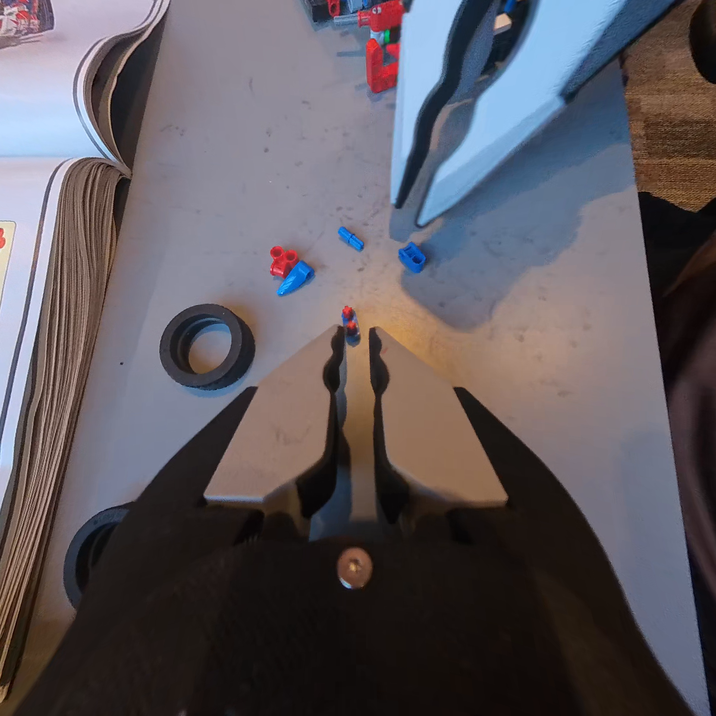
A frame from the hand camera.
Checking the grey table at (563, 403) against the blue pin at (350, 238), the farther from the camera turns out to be the blue pin.
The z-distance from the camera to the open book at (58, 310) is 5.8 inches.
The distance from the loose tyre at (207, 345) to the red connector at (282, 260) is 2.4 inches.
